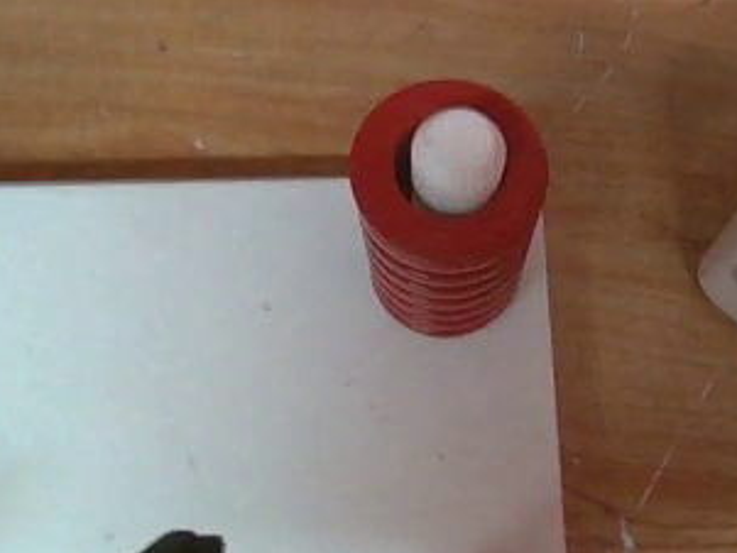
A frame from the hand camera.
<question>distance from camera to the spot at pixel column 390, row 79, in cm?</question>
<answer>The spot at pixel column 390, row 79 sits about 21.8 cm away.</answer>
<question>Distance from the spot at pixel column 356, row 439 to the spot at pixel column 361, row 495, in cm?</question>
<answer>Close to 1.0 cm.</answer>
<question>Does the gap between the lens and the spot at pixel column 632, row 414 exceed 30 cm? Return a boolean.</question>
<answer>False</answer>
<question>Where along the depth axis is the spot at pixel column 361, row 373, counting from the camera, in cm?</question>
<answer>It's 18.4 cm away.</answer>
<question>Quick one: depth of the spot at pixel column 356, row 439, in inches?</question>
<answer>Roughly 7.1 in from the viewpoint.</answer>
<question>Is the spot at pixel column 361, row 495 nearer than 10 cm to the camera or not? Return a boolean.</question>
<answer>False</answer>
